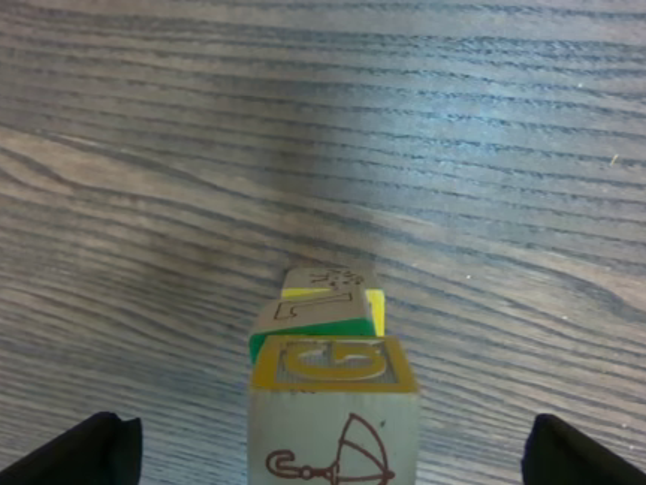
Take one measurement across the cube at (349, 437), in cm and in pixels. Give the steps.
Real size ≈ 2.9 cm
Edges: (248, 437), (416, 437)
Size in pixels = 416 − 248 = 168 px
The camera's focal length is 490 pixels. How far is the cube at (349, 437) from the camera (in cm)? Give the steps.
Depth = focal length × real size / size in pixels = 490 × 2.9 / 168 = 8.5 cm
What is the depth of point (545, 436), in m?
0.087
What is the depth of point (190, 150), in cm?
16.2
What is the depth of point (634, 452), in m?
0.178
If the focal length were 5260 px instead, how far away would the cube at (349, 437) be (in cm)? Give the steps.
Depth = focal length × real size / size in pixels = 5260 × 2.9 / 168 = 90.8 cm
